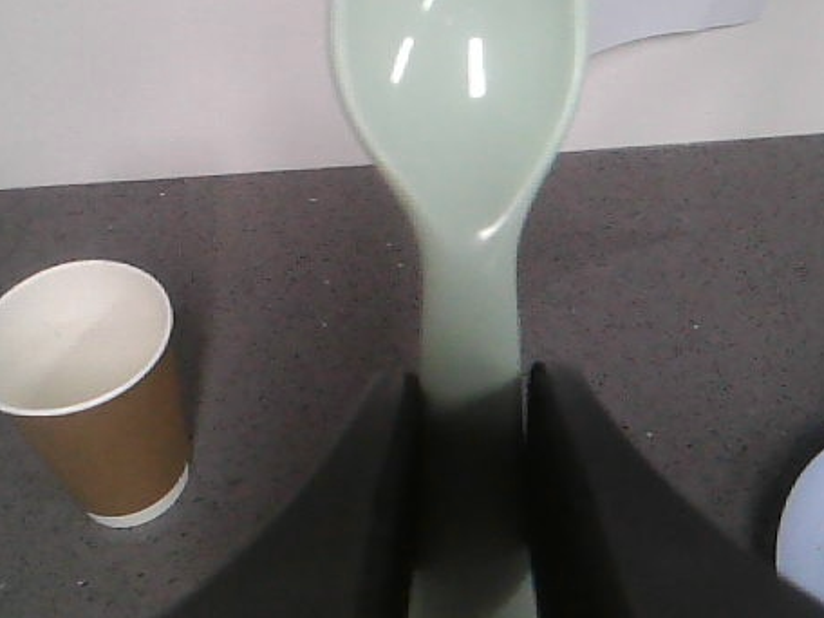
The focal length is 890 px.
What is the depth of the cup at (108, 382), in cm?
47.7
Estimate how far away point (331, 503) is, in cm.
8.4
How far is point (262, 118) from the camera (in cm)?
67.0
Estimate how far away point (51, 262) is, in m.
0.618
